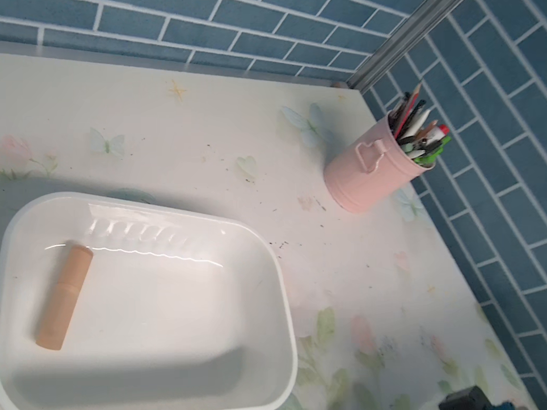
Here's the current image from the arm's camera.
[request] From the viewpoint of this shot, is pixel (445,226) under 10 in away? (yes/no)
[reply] No
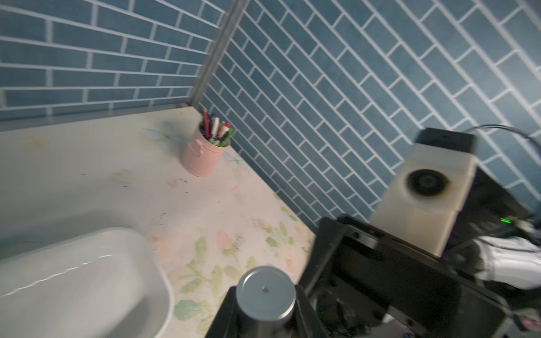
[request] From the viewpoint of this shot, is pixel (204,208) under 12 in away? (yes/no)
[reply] No
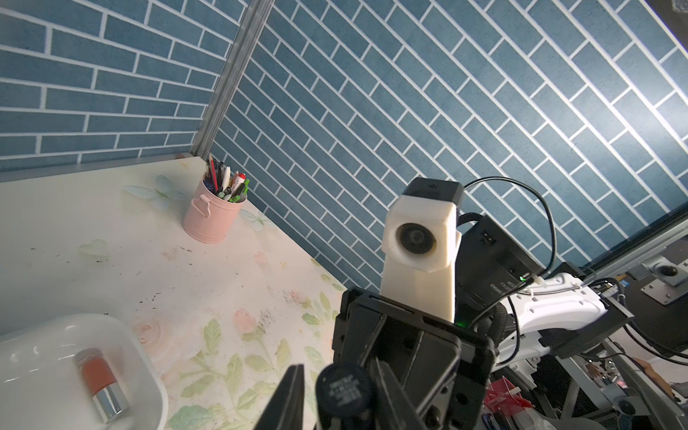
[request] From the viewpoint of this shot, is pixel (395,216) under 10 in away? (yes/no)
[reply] Yes
